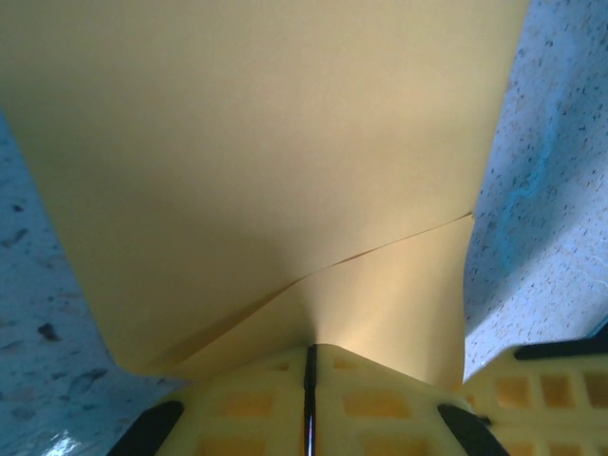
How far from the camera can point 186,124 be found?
53 millimetres

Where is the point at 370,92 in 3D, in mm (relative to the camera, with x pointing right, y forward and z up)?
(13, 69, 25)

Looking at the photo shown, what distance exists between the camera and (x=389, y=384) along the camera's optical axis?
0.07 meters

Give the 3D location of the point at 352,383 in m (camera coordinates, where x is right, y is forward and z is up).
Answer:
(0.009, 0.069, -0.029)

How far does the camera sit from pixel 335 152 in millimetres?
70

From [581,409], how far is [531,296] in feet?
0.30

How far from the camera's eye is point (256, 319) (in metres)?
0.08

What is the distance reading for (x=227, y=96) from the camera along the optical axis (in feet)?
0.18

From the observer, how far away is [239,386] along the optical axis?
0.07 m

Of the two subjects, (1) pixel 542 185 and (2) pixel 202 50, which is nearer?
(2) pixel 202 50

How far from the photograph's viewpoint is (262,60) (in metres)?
0.06

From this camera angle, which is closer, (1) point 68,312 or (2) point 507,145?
(1) point 68,312

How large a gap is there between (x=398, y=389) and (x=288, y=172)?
44mm

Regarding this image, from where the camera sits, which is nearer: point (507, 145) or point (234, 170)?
point (234, 170)

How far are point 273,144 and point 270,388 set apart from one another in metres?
0.04

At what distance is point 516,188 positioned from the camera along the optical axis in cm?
12.3

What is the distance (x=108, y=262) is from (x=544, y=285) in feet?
0.66
